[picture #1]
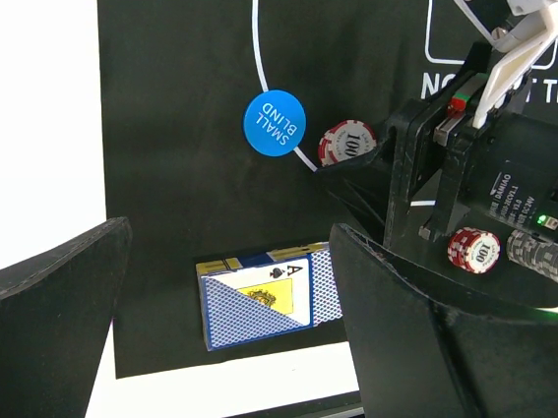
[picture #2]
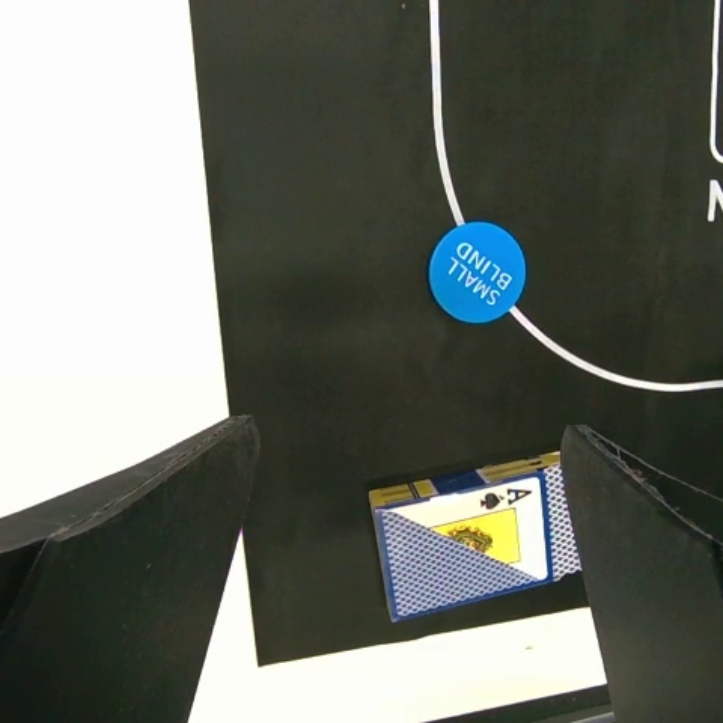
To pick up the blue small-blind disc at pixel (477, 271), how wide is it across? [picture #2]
Approximately 2.0 in.
